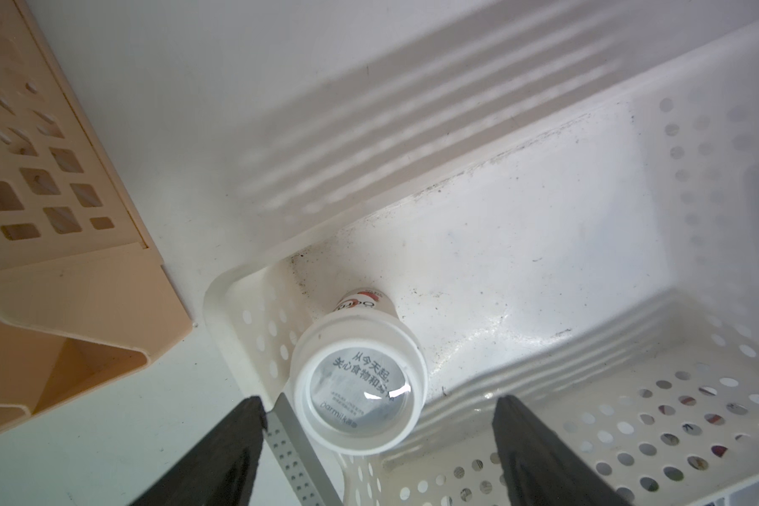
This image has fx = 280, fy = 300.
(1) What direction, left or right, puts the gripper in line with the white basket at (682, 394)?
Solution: right
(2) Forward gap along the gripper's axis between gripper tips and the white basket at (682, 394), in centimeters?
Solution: 6.9
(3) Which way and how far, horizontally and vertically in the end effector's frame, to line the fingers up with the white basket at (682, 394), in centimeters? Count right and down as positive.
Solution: [20.8, 8.4]
